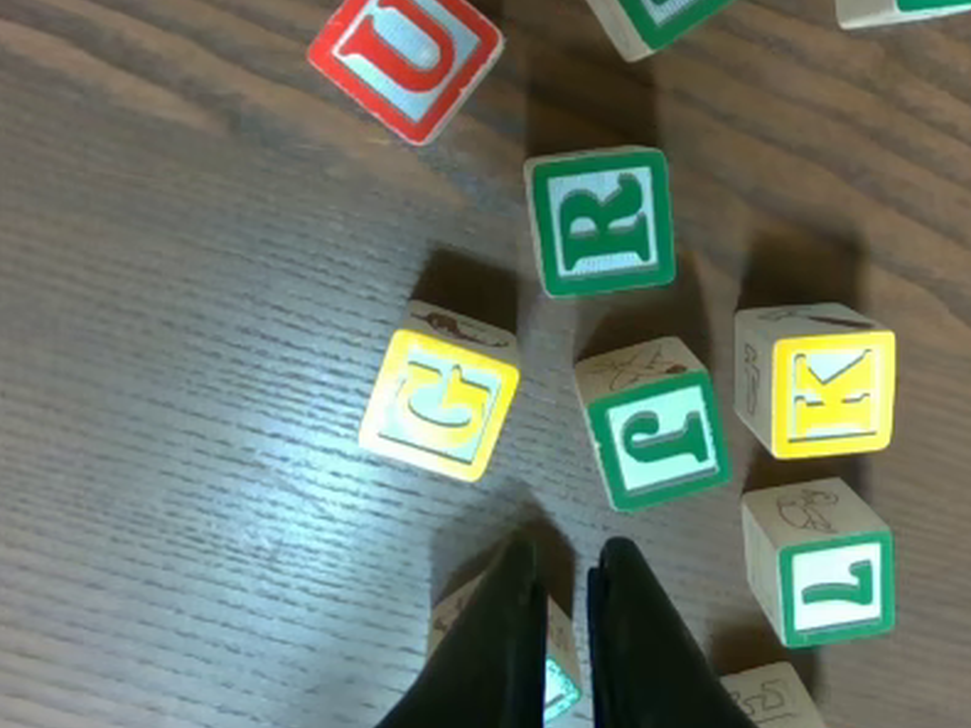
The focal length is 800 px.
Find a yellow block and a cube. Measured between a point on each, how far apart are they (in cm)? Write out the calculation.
Yellow block: at (837, 365), depth ~ 18.8 cm
Cube: at (819, 542), depth ~ 19.8 cm
Offset in the image plane ~ 4.5 cm
Depth offset = 19.8 - 18.8 = 1.0 cm
Distance = sqrt(offset in the image plane**2 + depth offset**2) = sqrt(4.5**2 + 1.0**2) = 4.6 cm
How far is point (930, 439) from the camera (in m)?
0.228
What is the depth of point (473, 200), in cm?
20.2
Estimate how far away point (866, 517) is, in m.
0.205
